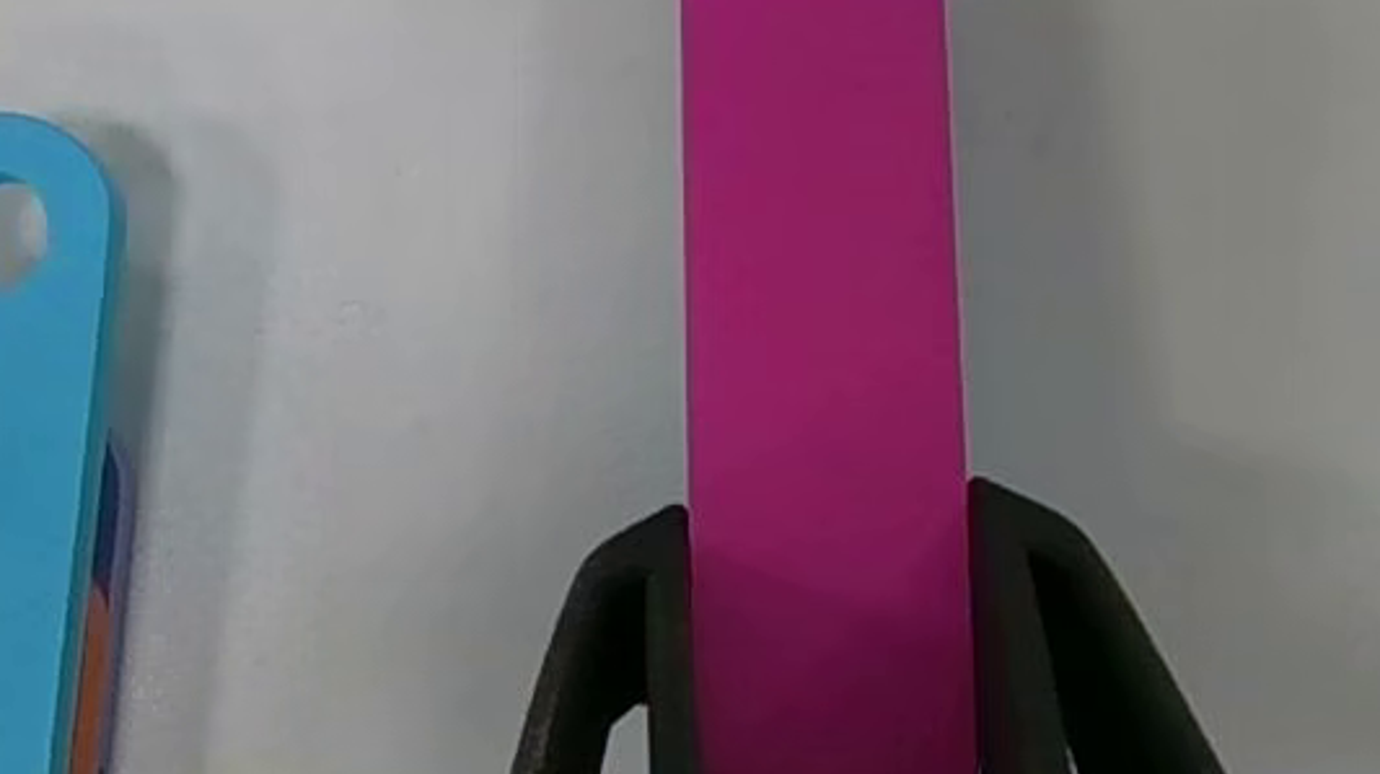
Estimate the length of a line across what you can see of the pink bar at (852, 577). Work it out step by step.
Actual span ≈ 2.0 cm
Edge pixels: (693, 585), (970, 572)
Span in the image = sqrt((970 - 693)^2 + (585 - 572)^2) = 277 px
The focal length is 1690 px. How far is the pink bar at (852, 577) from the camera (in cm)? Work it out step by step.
Distance = focal length * actual span / span in the image = 1690 * 2.0 / 277 = 12.2 cm
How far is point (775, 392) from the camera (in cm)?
12.2
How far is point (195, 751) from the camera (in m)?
0.14
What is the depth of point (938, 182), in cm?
12.4
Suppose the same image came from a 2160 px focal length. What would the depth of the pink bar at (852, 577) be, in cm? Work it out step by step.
Distance = focal length * actual span / span in the image = 2160 * 2.0 / 277 = 15.6 cm
